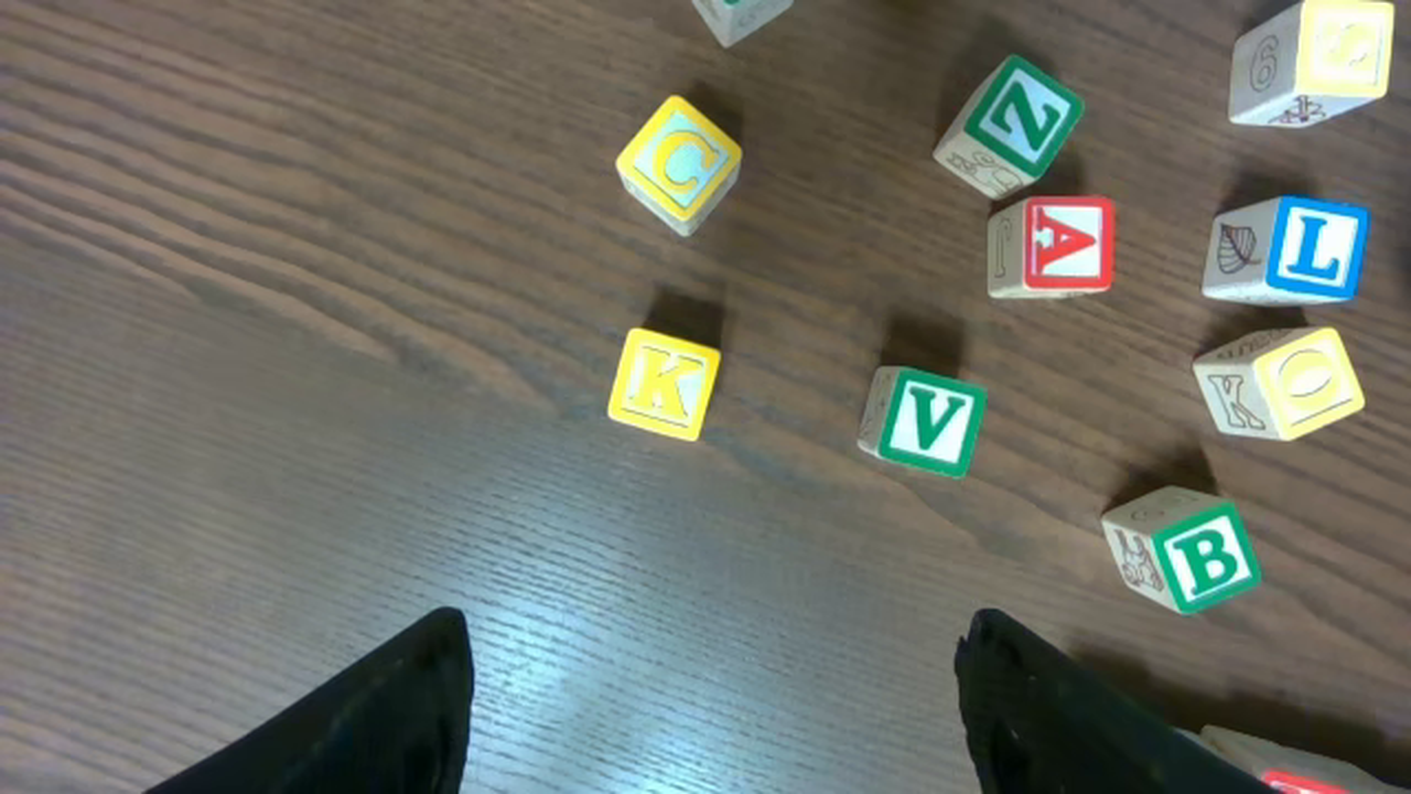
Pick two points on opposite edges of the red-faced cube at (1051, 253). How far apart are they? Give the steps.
Actual size ≈ 3.1 cm
Opposite edges: (1051, 197), (1051, 296)
Size in the image = 296 - 197 = 99 px
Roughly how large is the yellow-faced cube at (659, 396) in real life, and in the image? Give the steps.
Actual size ≈ 3.0 cm
Opposite edges: (650, 431), (676, 340)
Size in the image = √((676 - 650)² + (431 - 340)²) = 95 px
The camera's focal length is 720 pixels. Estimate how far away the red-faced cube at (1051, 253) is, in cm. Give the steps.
Distance = focal length × actual size / size in the image = 720 × 3.1 / 99 = 22.5 cm
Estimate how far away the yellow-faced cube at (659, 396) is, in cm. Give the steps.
Distance = focal length × actual size / size in the image = 720 × 3.0 / 95 = 22.7 cm
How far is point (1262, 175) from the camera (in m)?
0.256
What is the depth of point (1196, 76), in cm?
25.4
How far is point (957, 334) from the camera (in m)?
0.257
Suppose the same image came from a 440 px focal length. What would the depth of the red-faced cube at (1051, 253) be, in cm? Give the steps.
Distance = focal length × actual size / size in the image = 440 × 3.1 / 99 = 13.8 cm
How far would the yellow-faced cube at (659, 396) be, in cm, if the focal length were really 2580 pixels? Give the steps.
Distance = focal length × actual size / size in the image = 2580 × 3.0 / 95 = 81.5 cm
